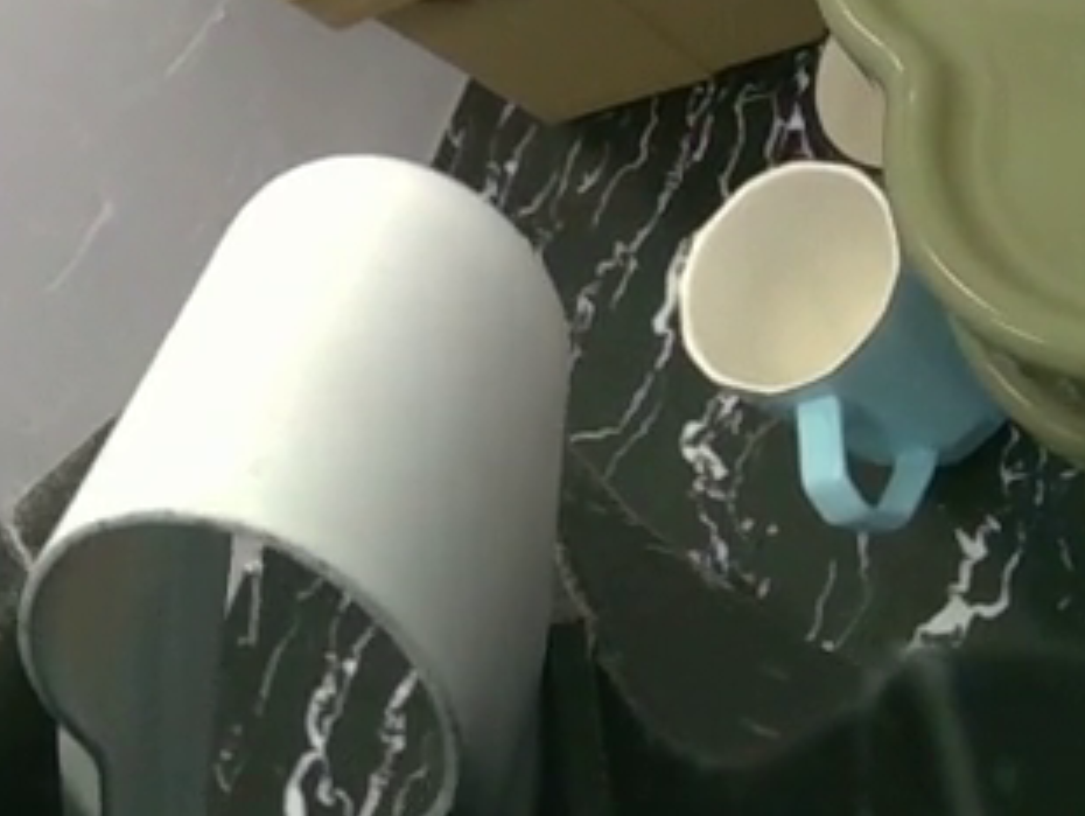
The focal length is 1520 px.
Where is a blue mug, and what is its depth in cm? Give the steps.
Location: (820, 337)
Edge pixels: (729, 203), (943, 462)
Size in pixels = sqrt((943 - 729)**2 + (462 - 203)**2) = 336 px
Physical size ~ 11.5 cm
Depth = focal length * physical size / size in pixels = 1520 * 11.5 / 336 = 52.0 cm
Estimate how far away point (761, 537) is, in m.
0.594
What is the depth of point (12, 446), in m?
0.779
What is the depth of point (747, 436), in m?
0.619
